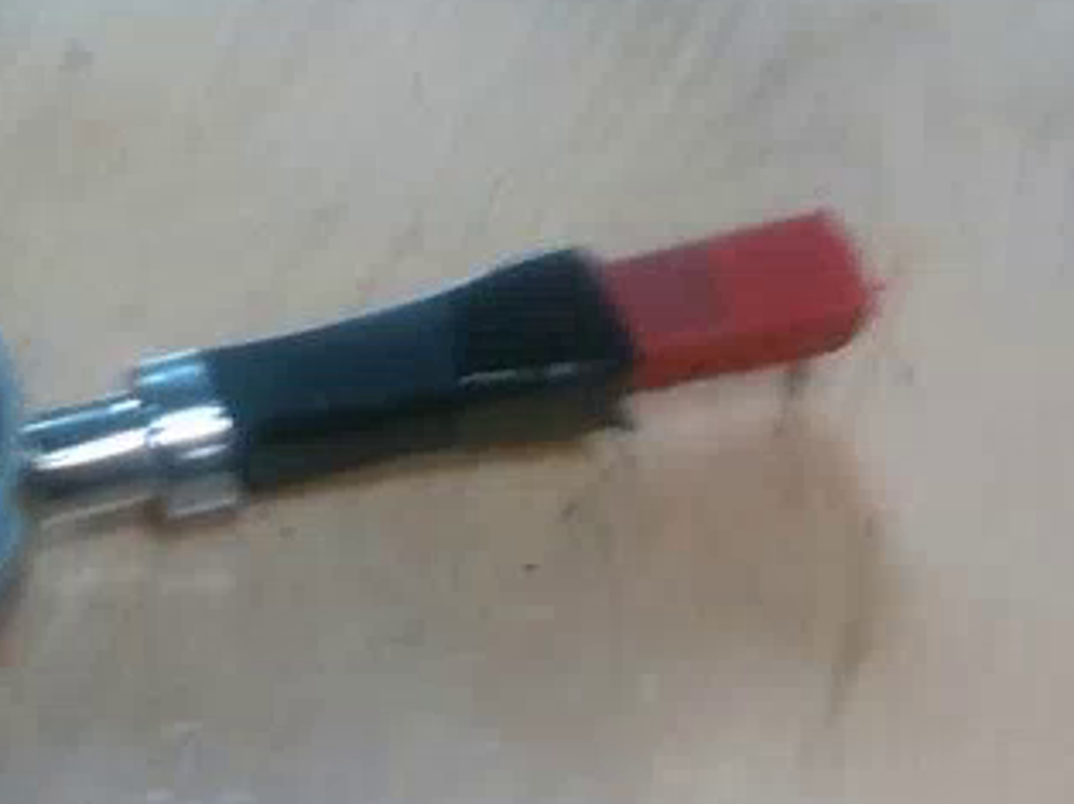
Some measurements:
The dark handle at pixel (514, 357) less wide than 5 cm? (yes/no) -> yes
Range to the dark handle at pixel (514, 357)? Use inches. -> Roughly 13.2 in.
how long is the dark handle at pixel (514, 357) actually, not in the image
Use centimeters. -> 6.6 cm, roughly.
